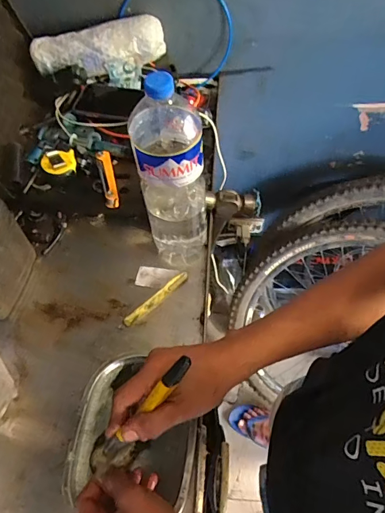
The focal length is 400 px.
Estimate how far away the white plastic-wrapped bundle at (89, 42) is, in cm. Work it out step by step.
Opposite edges: (32, 60), (164, 34)
Actual span ≈ 25.7 cm
Span in pixels = sqrt((164 - 32)^2 + (60 - 34)^2) = 135 px
Depth = focal length * actual span / span in pixels = 400 * 25.7 / 135 = 76.1 cm
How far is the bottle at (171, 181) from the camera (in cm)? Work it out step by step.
Opposite edges: (151, 71), (195, 260)
Actual span ≈ 26.8 cm
Span in pixels = sqrt((195 - 151)^2 + (260 - 71)^2) = 194 px
Depth = focal length * actual span / span in pixels = 400 * 26.8 / 194 = 55.3 cm
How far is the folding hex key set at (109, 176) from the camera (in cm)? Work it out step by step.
Opposite edges: (102, 151), (114, 209)
Actual span ≈ 9.8 cm
Span in pixels = sqrt((114 - 102)^2 + (209 - 151)^2) = 59 px
Depth = focal length * actual span / span in pixels = 400 * 9.8 / 59 = 66.4 cm
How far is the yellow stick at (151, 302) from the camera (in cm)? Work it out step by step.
Opposite edges: (125, 326), (187, 274)
Actual span ≈ 12.8 cm
Span in pixels = sqrt((187 - 125)^2 + (326 - 274)^2) = 81 px
Depth = focal length * actual span / span in pixels = 400 * 12.8 / 81 = 63.2 cm
